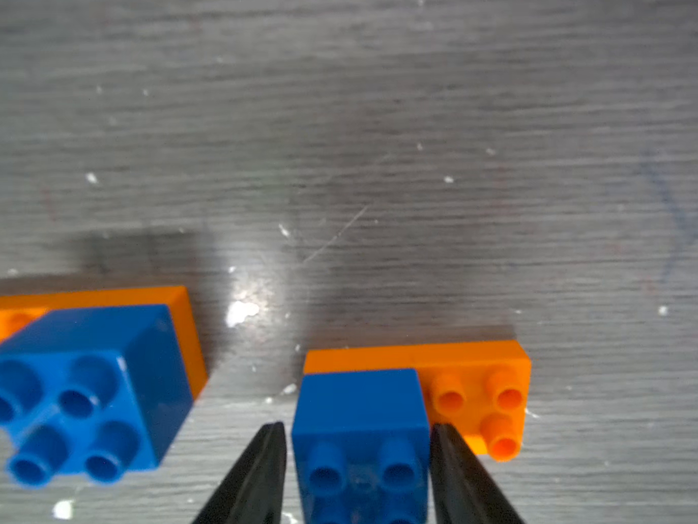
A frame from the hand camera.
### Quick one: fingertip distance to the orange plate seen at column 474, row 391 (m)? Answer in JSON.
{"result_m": 0.031}

